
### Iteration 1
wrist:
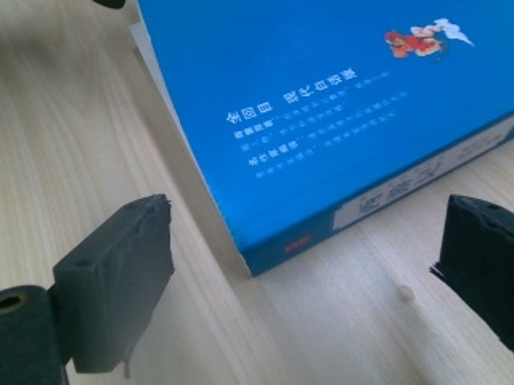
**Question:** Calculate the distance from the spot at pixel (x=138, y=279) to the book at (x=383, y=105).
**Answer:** 106 millimeters.


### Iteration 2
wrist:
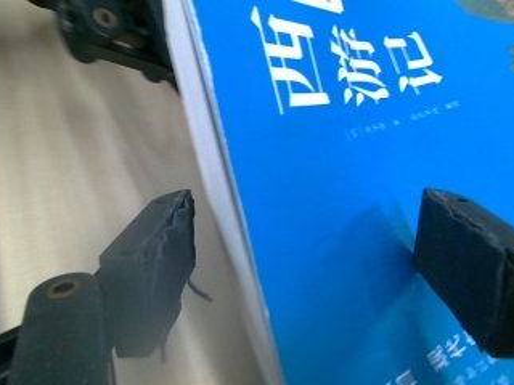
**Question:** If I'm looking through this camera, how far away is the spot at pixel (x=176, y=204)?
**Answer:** 84 millimeters.

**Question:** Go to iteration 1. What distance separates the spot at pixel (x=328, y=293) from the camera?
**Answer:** 129 millimeters.

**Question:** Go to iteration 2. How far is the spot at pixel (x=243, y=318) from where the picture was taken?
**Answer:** 130 millimeters.

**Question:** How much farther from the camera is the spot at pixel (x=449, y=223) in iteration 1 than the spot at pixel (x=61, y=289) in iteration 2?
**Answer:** 21 millimeters.

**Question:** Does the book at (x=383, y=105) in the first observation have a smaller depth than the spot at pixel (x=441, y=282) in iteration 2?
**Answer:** No.

